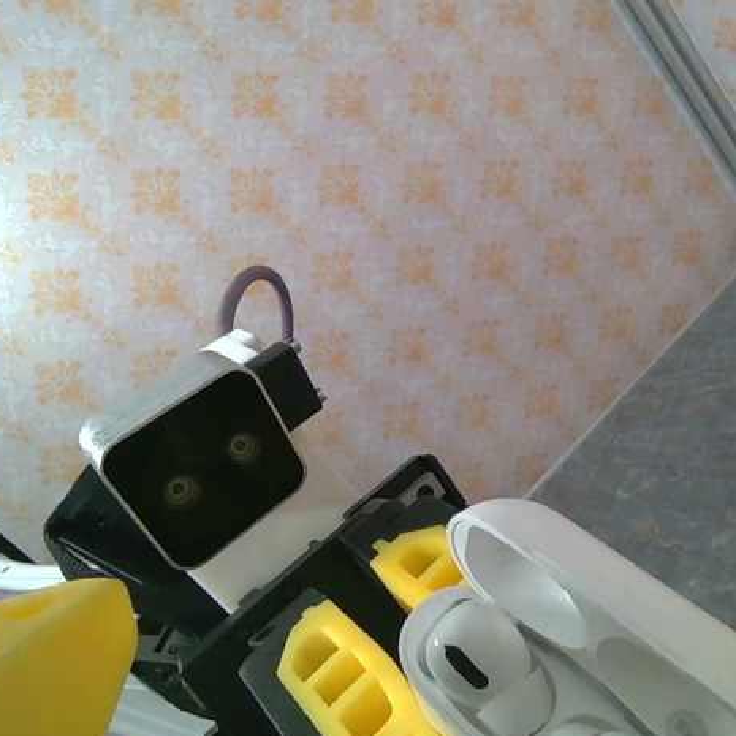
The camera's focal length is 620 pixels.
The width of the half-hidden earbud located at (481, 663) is 0.6 inches.
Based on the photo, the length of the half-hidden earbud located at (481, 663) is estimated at 0.9 inches.
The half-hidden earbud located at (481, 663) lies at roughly 3.8 inches from the camera.
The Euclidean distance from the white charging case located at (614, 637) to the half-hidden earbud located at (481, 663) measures 0.9 inches.
